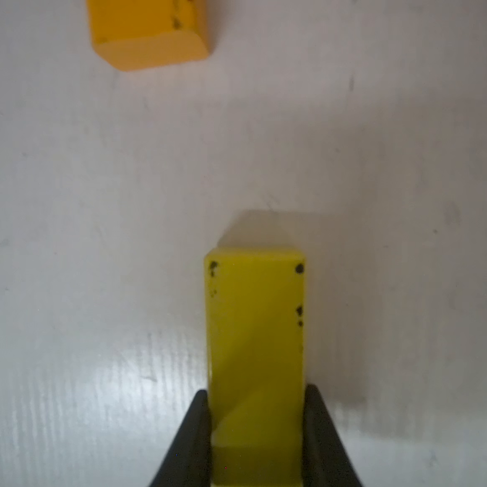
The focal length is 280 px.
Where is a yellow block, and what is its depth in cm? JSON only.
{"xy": [264, 448], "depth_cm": 7.9}
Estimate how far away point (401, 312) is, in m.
0.09
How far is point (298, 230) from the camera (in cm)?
9.1
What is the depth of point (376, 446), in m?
0.10
